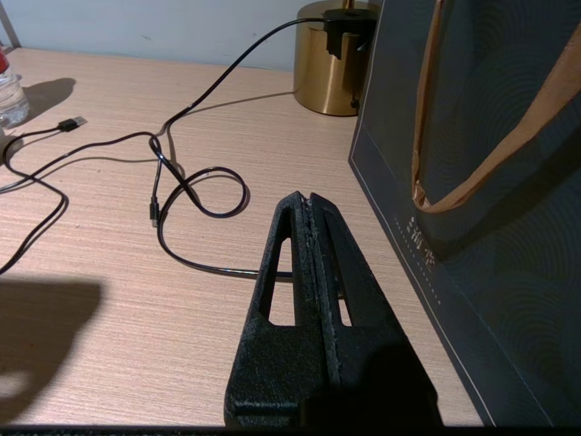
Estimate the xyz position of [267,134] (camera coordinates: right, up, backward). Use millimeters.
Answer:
(-28, 100, -467)

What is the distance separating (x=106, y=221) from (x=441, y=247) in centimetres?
28.6

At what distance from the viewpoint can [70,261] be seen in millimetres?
324

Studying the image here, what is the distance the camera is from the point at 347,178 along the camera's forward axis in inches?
16.30

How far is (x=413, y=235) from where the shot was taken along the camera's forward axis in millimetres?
309

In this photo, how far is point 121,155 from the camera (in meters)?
0.42

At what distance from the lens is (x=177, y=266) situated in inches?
12.88

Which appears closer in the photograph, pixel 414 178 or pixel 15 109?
pixel 414 178

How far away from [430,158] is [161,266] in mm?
225

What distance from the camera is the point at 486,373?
0.805 ft

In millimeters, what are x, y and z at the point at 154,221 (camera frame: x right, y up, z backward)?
(-125, -3, -354)

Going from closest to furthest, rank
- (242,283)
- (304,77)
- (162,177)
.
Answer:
1. (242,283)
2. (162,177)
3. (304,77)

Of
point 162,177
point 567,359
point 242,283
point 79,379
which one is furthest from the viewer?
point 162,177

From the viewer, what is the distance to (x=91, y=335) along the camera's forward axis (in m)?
0.28

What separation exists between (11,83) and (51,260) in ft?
0.86

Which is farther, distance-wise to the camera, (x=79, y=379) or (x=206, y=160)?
(x=206, y=160)

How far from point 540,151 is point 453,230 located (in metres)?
0.08

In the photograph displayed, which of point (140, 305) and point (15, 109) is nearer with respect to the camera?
point (140, 305)

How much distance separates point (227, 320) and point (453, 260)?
0.547 feet

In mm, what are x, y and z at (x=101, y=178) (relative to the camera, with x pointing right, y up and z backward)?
(-195, 40, -396)

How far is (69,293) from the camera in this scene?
30.4 cm

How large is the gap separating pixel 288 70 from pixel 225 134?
0.629ft

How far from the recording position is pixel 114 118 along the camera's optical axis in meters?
0.48
